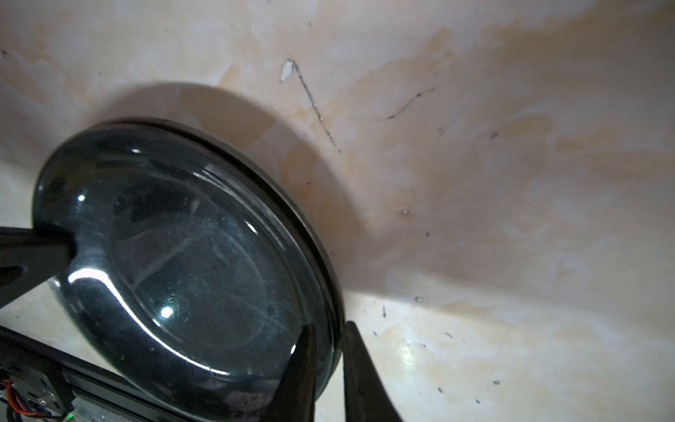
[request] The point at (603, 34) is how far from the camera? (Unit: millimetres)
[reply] 61
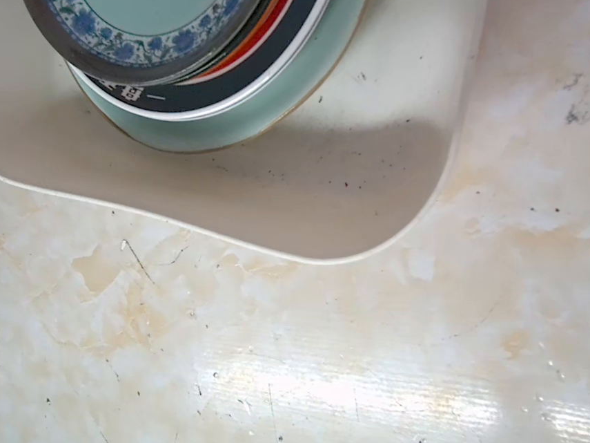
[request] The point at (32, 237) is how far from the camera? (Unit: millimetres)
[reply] 331
